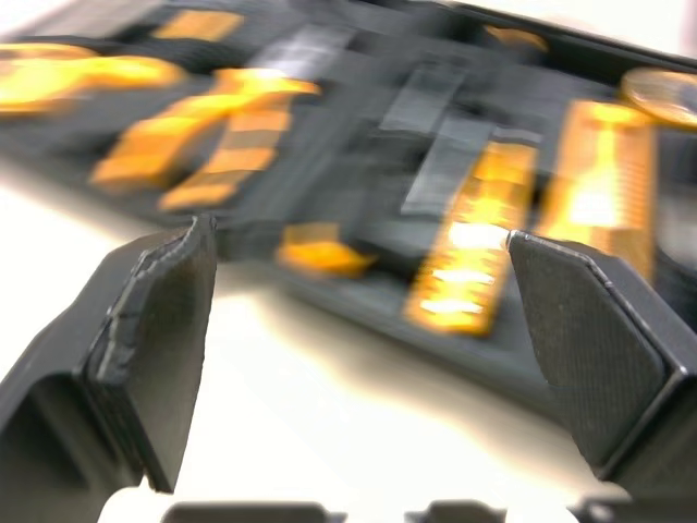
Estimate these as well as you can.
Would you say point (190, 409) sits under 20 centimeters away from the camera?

yes

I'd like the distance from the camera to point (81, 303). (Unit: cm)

6.2 centimeters

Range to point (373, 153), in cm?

18.9 centimeters

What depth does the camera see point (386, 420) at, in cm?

14.7 centimeters

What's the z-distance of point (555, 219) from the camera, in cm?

16.5 centimeters

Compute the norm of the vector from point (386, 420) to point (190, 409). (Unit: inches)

3.4 inches

